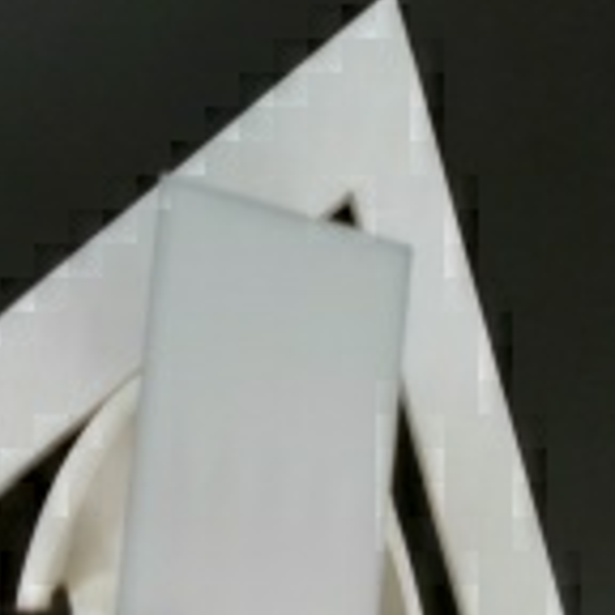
<question>The white border rails seen at <429, 348> — depth in mm? Reply in plain English.</question>
<answer>About 155 millimetres.</answer>
<question>The point at <164, 190> — depth in mm? Reply in plain English.</question>
<answer>About 90 millimetres.</answer>
<question>The point at <36, 266> — depth in mm? Reply in plain English.</question>
<answer>About 187 millimetres.</answer>
